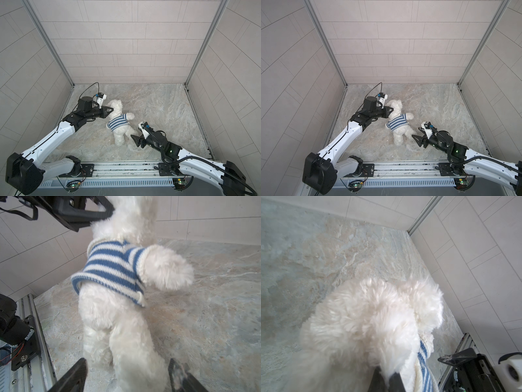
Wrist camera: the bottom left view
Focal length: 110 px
What's the depth of the teddy bear near (115,314) in this frame?
about 12.7 centimetres

Please tell me whether the surface at (164,348) or the blue-and-white striped shirt near (110,267) is farther from the camera.
the surface at (164,348)

Which is further off, the surface at (246,239) or the surface at (36,259)?
the surface at (36,259)

I need the actual distance from the blue-and-white striped shirt near (110,267) to the teddy bear near (115,314), not the on-screen one.
about 5.2 centimetres

Tell me how far into the scene the surface at (147,216) sits, measured from the camera.
about 16.5 centimetres

Which of these two is further from the camera: the surface at (202,236), the surface at (109,317)?
the surface at (202,236)

Estimate the true distance between the surface at (246,239) and the surface at (256,242).
about 3.2 centimetres

What is the distance between the surface at (164,348) and the surface at (109,317), measured point to point?
about 17.2 centimetres

